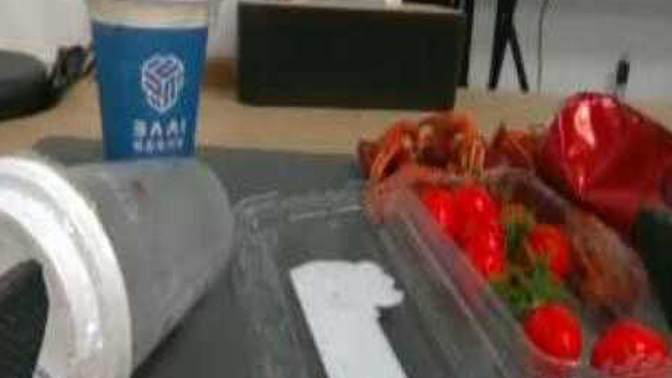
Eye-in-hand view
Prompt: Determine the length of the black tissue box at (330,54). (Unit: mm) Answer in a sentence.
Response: End to end, the black tissue box at (330,54) spans about 223 mm.

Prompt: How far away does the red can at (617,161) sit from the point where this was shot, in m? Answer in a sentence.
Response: From the lens, the red can at (617,161) is about 0.455 m away.

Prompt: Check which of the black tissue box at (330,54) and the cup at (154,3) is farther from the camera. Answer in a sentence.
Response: Between the black tissue box at (330,54) and the cup at (154,3), the greater distance from the camera belongs to the black tissue box.

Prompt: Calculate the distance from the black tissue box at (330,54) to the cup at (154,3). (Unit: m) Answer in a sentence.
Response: A straight line from the black tissue box at (330,54) to the cup at (154,3) would be 0.314 m long.

